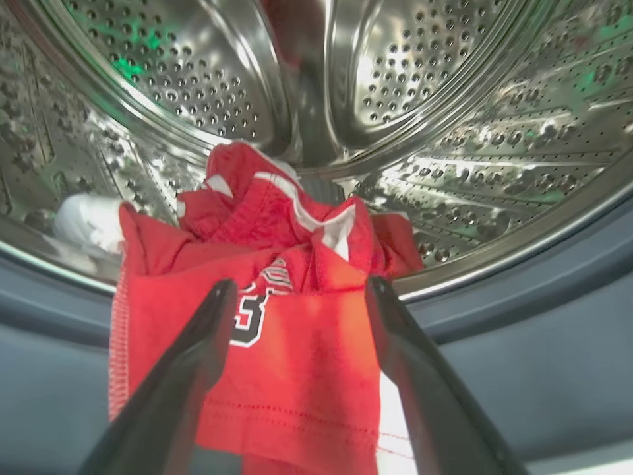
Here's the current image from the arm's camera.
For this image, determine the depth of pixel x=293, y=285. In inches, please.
6.1in

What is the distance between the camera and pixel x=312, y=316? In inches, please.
5.4in

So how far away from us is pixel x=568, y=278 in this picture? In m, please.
0.114m

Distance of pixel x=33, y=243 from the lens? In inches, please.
6.2in

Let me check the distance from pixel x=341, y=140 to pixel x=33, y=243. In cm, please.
32.6cm

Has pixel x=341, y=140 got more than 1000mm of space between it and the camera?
nope

